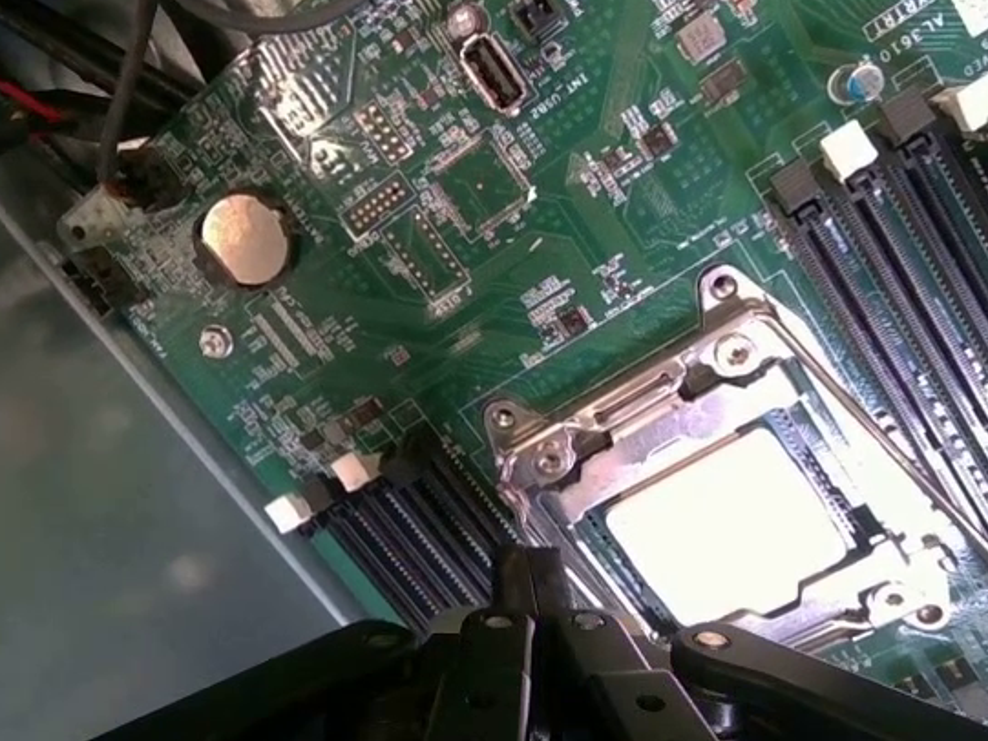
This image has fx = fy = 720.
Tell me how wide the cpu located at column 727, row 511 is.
About 0.042 m
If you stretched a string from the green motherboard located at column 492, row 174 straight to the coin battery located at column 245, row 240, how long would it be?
About 0.056 m
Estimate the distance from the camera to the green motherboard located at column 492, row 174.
About 0.150 m
